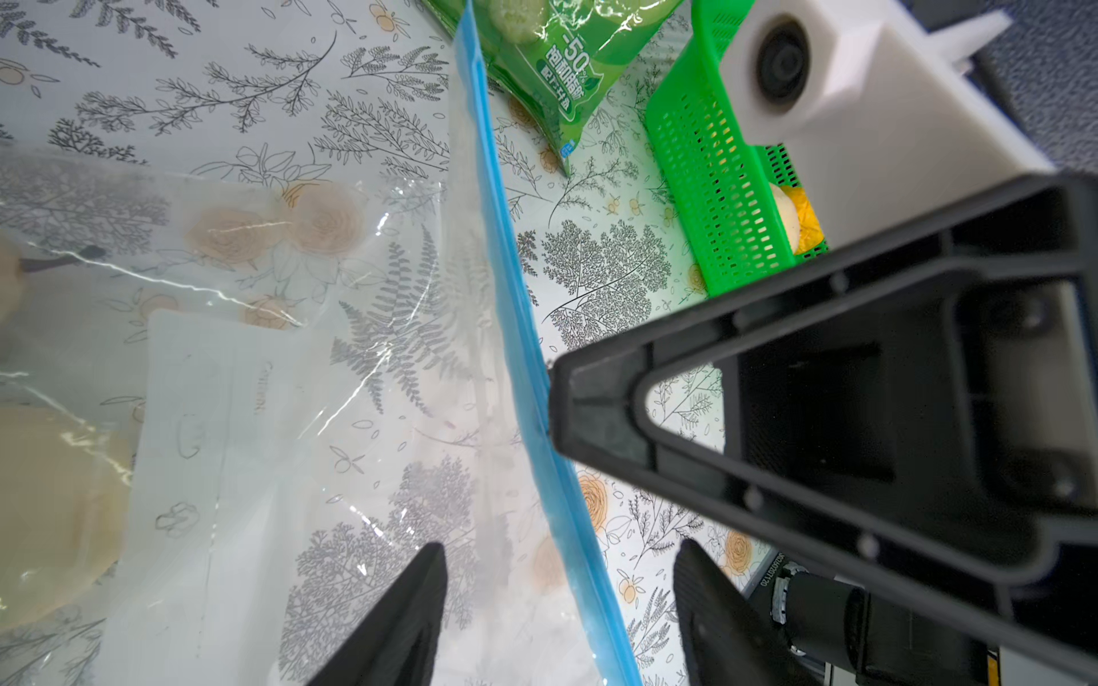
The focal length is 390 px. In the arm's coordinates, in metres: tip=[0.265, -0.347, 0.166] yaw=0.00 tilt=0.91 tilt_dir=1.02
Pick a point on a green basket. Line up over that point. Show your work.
Green basket: pixel (718, 172)
Where the gripper would land: (407, 500)
Gap right in the image: about 0.217 m
Gap up in the image: about 0.241 m
Image right, in the arm's axes = (cos(yaw), sin(yaw)) = (cos(0.00), sin(0.00)) = (1.000, 0.000)
Image up, in the arm's axes = (-sin(yaw), cos(yaw)) = (0.000, 1.000)
Move = gap right * image right + gap up * image up = 0.217 * (1.000, 0.000) + 0.241 * (0.000, 1.000) = (0.217, 0.241) m
Goal = tip + move = (0.265, -0.347) + (0.217, 0.241) = (0.482, -0.106) m
Distance to move = sqrt(0.217^2 + 0.241^2) = 0.324 m
Lined up before the move (within 0.02 m)? 0.324 >= 0.02, so no
